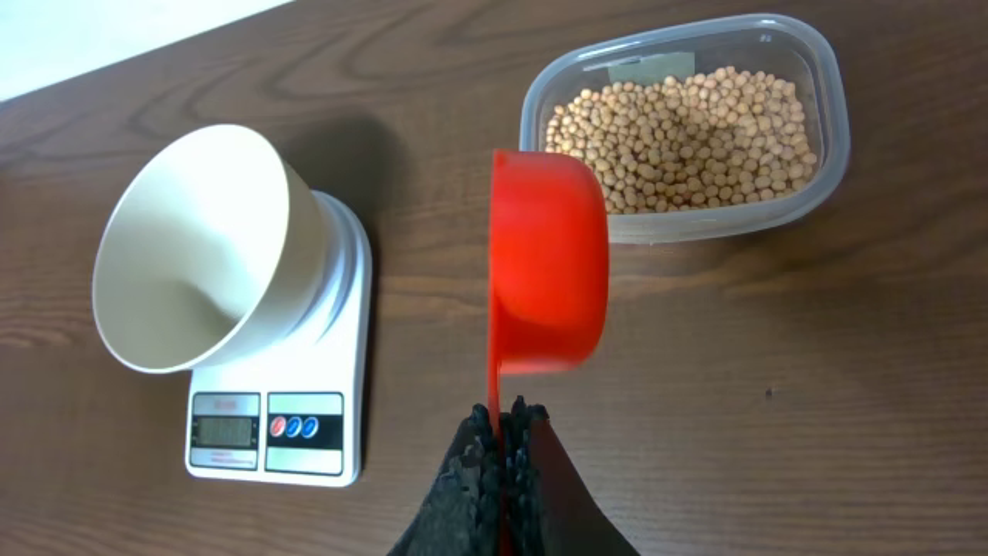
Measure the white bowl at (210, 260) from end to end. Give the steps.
True span ≈ 16.5 cm
Edge pixels: (107, 347), (298, 176)
Span in pixels = √((298 - 107)² + (347 - 176)²) = 256 px
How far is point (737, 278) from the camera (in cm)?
29.5
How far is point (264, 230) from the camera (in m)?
0.382
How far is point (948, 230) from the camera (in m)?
0.264
